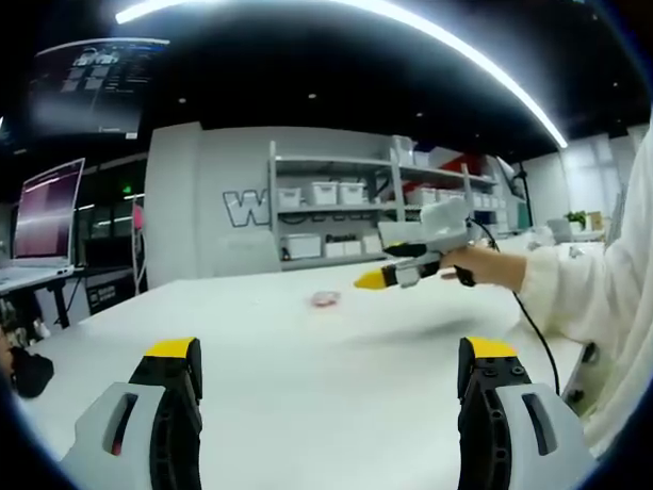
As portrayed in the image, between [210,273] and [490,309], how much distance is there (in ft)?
8.891

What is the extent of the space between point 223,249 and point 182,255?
4.264 feet

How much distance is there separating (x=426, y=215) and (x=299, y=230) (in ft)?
8.596

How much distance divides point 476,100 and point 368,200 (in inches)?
92.28

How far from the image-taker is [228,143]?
2605mm

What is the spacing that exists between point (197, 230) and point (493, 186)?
17.023 feet

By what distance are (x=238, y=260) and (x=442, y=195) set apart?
9.525 ft

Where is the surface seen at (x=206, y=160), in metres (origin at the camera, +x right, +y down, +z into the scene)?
(-1.555, -1.080, 2.487)

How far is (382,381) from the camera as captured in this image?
19.7 centimetres

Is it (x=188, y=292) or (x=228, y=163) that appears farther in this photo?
(x=228, y=163)

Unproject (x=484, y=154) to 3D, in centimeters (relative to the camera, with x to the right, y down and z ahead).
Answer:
(357.1, -202.4, 393.9)

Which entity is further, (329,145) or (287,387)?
(329,145)

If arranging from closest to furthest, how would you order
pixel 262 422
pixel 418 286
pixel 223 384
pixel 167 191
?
pixel 262 422 → pixel 223 384 → pixel 418 286 → pixel 167 191

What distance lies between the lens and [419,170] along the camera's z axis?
2.853m

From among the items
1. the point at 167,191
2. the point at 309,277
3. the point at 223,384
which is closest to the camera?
the point at 223,384

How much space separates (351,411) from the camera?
15.6 centimetres

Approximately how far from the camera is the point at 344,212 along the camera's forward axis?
2.952 metres

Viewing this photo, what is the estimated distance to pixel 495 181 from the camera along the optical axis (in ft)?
11.299

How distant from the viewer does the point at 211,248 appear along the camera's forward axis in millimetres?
2474

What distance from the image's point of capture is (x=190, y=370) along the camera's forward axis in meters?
0.077

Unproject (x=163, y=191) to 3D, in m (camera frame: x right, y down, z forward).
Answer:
(-1.926, -0.621, 2.121)

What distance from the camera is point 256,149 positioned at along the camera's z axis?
2735 mm

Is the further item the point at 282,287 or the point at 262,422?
the point at 282,287
